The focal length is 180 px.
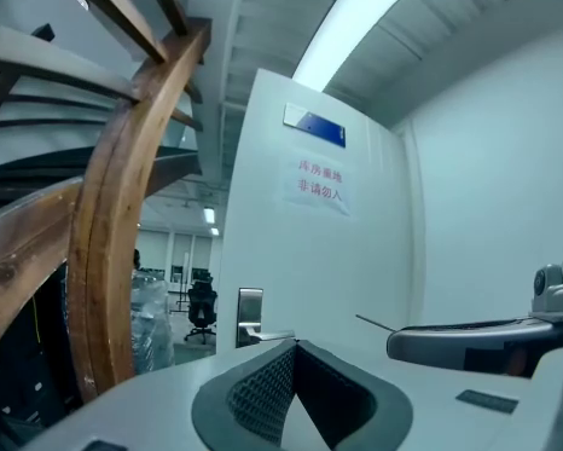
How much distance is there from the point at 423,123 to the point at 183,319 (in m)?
4.765

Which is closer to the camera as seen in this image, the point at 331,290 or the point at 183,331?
the point at 331,290

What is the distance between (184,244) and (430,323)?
13.844 ft

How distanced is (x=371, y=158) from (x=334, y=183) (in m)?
0.282

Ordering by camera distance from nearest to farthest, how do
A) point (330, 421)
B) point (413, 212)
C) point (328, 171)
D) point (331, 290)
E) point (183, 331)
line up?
point (330, 421) → point (331, 290) → point (328, 171) → point (413, 212) → point (183, 331)

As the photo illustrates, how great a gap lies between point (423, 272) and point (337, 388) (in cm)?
92.0

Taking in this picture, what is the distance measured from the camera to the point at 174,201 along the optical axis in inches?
131.43

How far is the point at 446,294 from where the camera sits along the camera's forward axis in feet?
1.882

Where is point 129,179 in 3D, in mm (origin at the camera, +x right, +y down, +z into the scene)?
(-430, -143, 444)

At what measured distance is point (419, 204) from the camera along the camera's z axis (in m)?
0.779

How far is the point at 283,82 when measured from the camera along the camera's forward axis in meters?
0.679

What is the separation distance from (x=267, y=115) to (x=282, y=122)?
0.188ft

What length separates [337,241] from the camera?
623 mm

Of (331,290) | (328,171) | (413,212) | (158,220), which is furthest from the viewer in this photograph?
(158,220)

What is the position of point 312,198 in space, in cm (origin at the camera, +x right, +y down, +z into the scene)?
(10.4, -9.2, 61.8)

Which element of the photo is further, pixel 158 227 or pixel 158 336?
pixel 158 227

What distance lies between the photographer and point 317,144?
0.670 meters

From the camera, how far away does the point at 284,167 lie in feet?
1.979

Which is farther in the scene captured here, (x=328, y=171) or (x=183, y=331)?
(x=183, y=331)

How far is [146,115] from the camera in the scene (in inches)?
18.26

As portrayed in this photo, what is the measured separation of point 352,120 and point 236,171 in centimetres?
61.0

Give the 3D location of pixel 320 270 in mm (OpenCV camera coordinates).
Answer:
(130, 147, 580)

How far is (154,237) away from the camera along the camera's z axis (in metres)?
3.669
